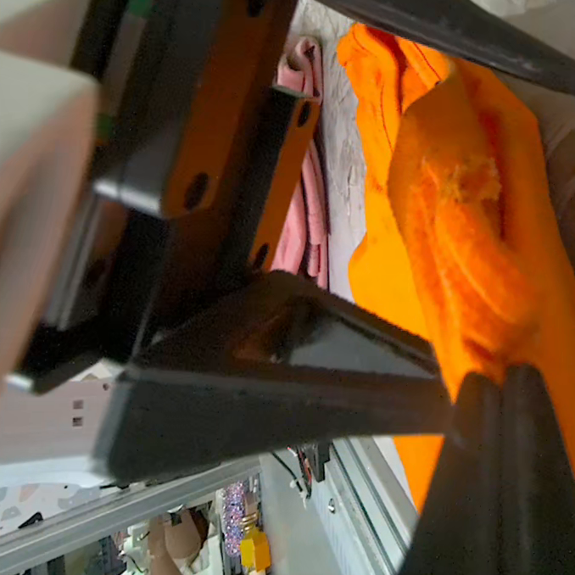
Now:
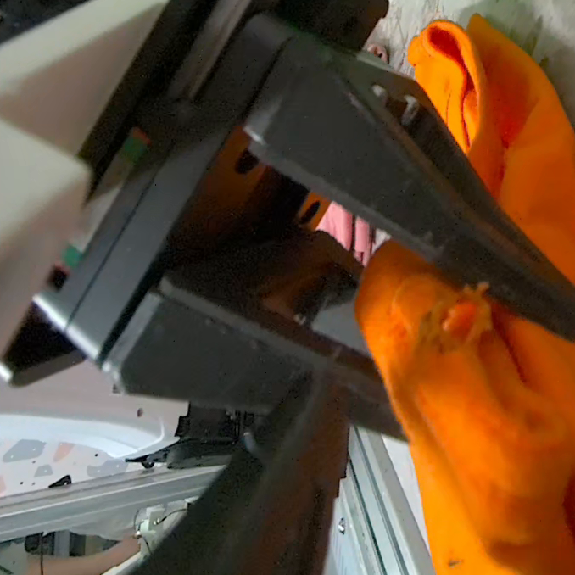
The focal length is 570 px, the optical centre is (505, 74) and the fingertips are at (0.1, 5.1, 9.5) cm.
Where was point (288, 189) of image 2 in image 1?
[238, 226]
